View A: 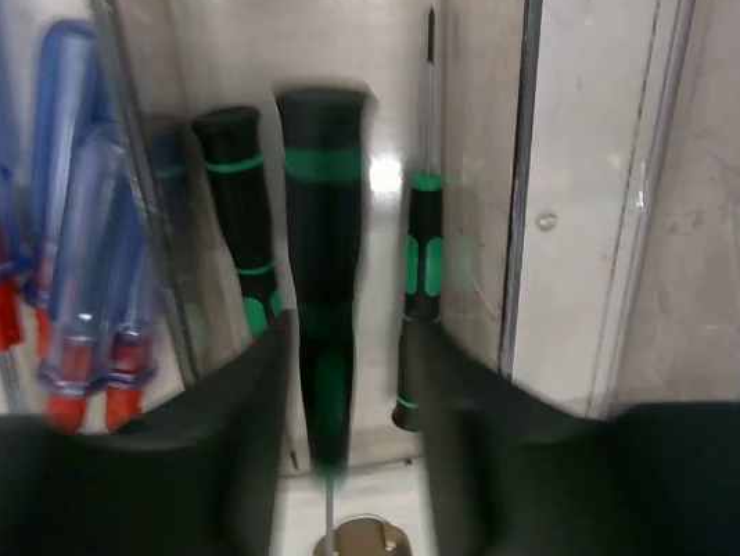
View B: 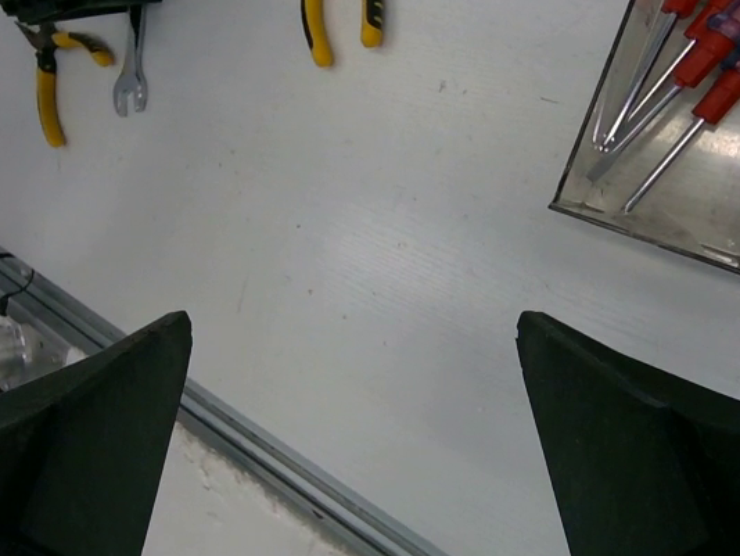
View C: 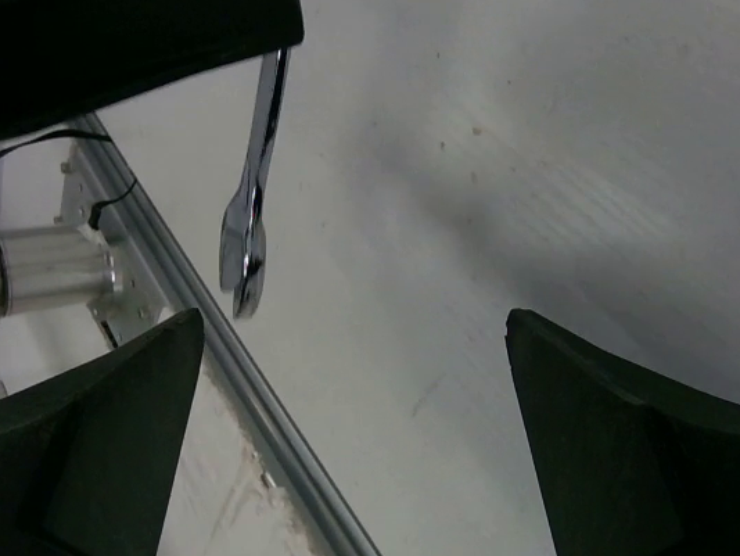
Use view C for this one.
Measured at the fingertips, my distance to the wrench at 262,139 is 7 centimeters.
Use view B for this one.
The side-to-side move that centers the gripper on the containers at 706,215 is 16 centimeters right.
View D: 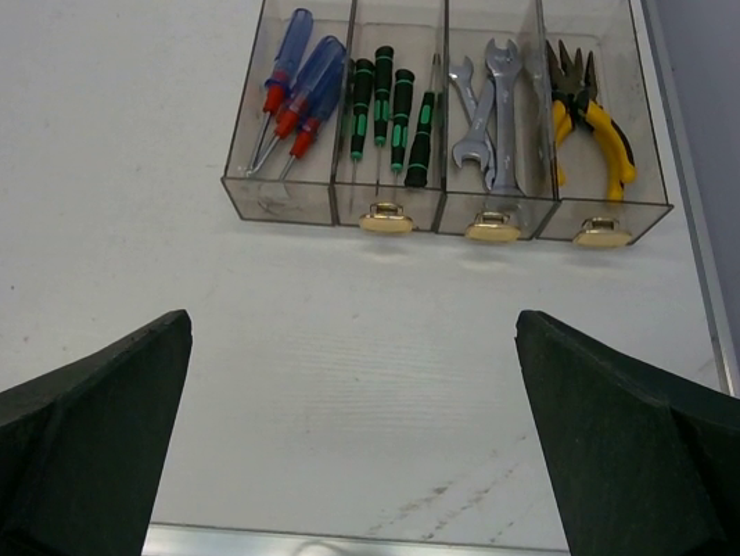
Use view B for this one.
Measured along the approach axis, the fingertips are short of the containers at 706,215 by 9 centimeters.
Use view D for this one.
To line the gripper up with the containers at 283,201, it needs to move 5 centimeters left.
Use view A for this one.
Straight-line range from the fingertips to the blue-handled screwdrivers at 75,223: 8 centimeters.
